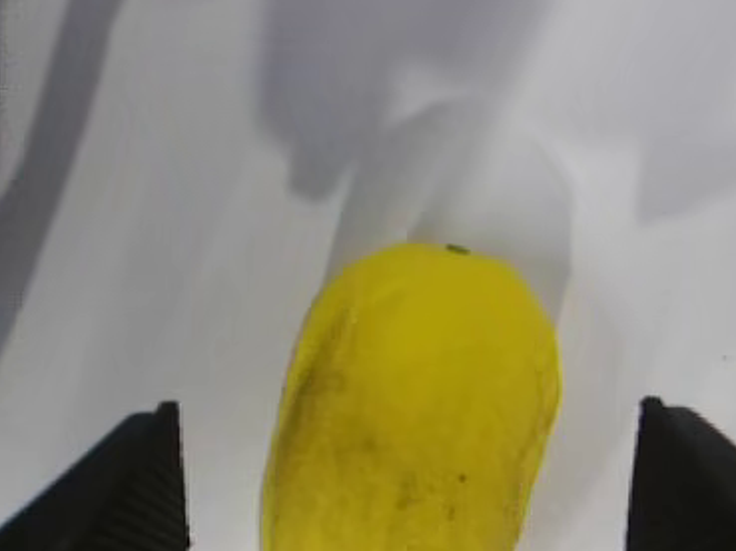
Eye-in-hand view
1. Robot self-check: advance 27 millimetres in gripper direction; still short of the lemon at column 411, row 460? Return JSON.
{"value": false}
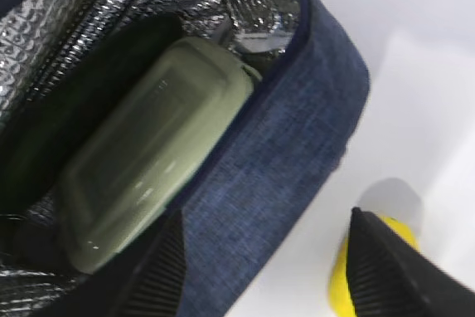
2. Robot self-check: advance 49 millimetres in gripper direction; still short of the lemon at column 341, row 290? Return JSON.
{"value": true}
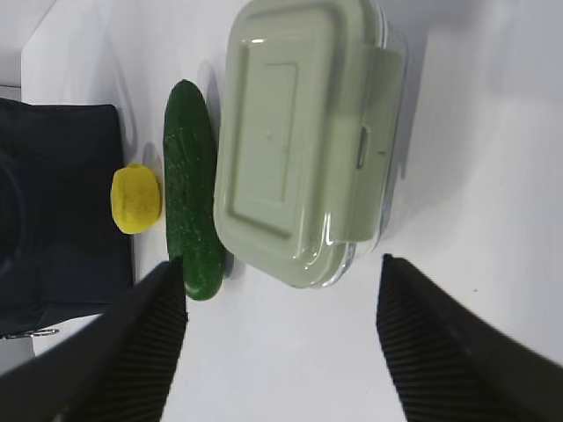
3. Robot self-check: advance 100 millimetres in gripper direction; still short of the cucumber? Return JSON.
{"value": true}
